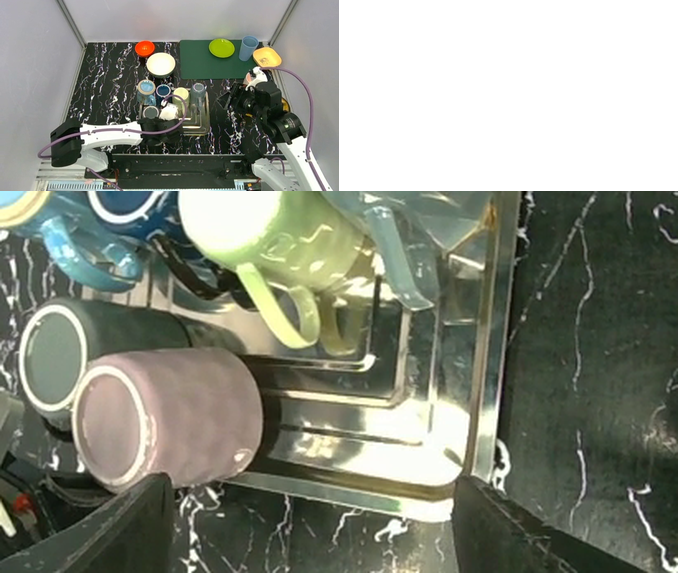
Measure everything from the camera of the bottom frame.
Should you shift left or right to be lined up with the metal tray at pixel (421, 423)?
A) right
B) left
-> A
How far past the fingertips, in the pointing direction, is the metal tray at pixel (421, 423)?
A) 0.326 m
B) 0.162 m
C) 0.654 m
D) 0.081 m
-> B
